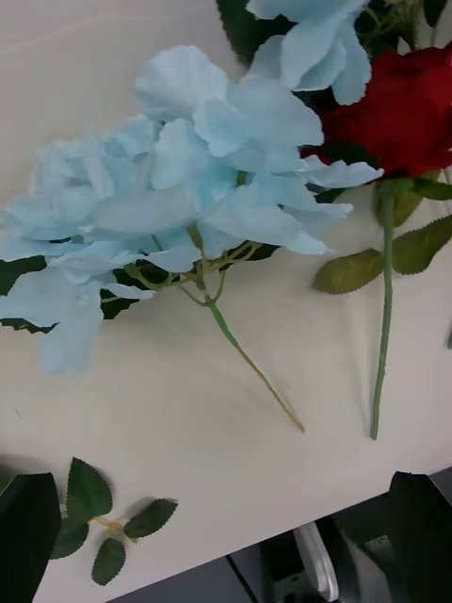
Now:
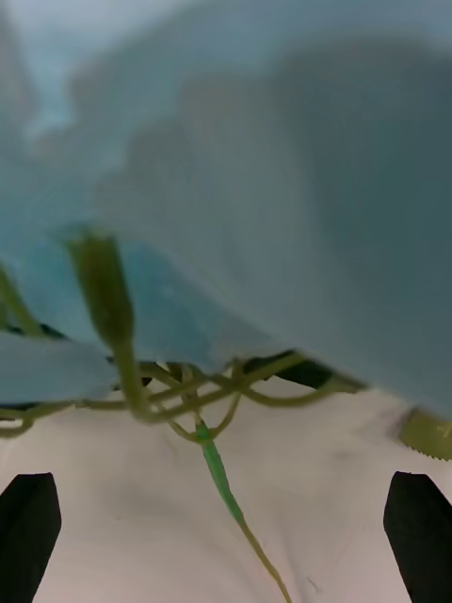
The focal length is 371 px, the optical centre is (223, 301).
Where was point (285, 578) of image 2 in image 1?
[269, 385]
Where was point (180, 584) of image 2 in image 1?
[210, 403]
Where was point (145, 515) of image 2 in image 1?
[181, 369]
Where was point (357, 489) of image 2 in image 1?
[297, 324]
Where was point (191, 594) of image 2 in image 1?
[218, 407]
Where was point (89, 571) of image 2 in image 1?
[157, 408]
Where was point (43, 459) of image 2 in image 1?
[116, 351]
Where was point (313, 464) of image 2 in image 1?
[269, 315]
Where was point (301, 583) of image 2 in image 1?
[278, 386]
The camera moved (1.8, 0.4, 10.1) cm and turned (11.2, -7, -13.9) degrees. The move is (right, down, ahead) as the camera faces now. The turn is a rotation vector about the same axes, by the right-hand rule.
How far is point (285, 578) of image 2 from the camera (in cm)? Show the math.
Same point in image 1: (269, 385)
Lens distortion: too large to triangulate
Depth by eye: about 17.0 cm
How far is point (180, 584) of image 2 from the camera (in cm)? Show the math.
Same point in image 1: (210, 403)
Lens distortion: too large to triangulate
Depth by eye: about 16.5 cm
